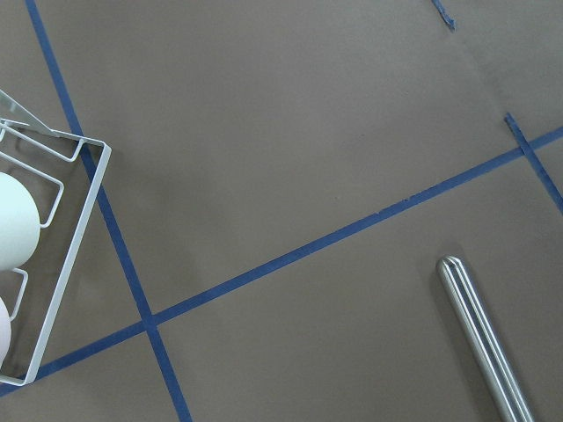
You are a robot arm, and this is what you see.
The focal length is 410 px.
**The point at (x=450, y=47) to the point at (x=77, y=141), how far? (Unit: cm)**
About 39.4 cm.

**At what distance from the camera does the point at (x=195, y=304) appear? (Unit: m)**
The camera is 0.371 m from the point at (x=195, y=304).

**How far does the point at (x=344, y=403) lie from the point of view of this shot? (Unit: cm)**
I'd estimate 35.3 cm.

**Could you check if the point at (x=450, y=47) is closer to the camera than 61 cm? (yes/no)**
yes

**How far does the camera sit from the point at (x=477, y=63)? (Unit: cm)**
42.7 cm or so.

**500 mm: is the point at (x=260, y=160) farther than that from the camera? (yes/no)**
no

